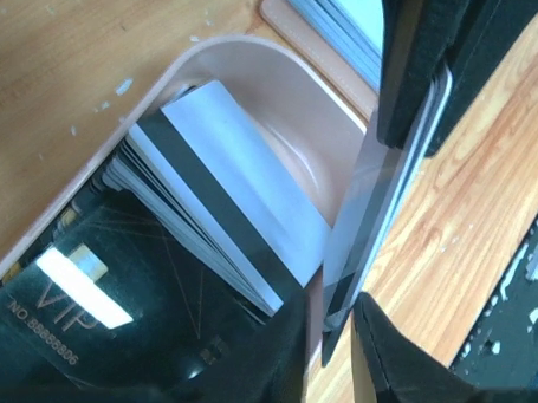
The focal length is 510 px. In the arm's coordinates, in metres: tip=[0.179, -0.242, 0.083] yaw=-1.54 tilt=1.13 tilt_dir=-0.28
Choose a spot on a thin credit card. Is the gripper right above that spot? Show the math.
Thin credit card: pixel (375, 213)
Going straight down, the gripper lands at: (254, 297)
Offset right in the picture ~ -0.008 m, ignoring height (the point only appears right of the landing spot because of the viewpoint)
Offset up in the picture ~ 0.018 m
Picture right, in the arm's axes = (cos(yaw), sin(yaw)) = (cos(-1.54), sin(-1.54)) = (0.031, -1.000)
Picture up, in the arm's axes = (-sin(yaw), cos(yaw)) = (1.000, 0.031)
Move = offset right * picture right + offset up * picture up = -0.008 * (0.031, -1.000) + 0.018 * (1.000, 0.031) = (0.018, 0.009) m
Goal = tip + move = (0.179, -0.242) + (0.018, 0.009) = (0.197, -0.233) m
Length of the move = sqrt(0.018**2 + 0.009**2) = 0.02012 m
Lined up (within 0.02 m)? 0.02012 >= 0.02, so no
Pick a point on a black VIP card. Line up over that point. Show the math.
Black VIP card: pixel (80, 296)
Going straight down, the gripper lands at: (254, 297)
Offset right in the picture ~ -0.060 m
Offset up in the picture ~ -0.002 m
Picture right, in the arm's axes = (cos(yaw), sin(yaw)) = (cos(-1.54), sin(-1.54)) = (0.031, -1.000)
Picture up, in the arm's axes = (-sin(yaw), cos(yaw)) = (1.000, 0.031)
Move = offset right * picture right + offset up * picture up = -0.060 * (0.031, -1.000) + (-0.002) * (1.000, 0.031) = (-0.004, 0.060) m
Goal = tip + move = (0.179, -0.242) + (-0.004, 0.060) = (0.175, -0.182) m
Length of the move = sqrt((-0.004)**2 + 0.060**2) = 0.060 m
Already lined up (within 0.02 m)? 0.060 >= 0.02, so no
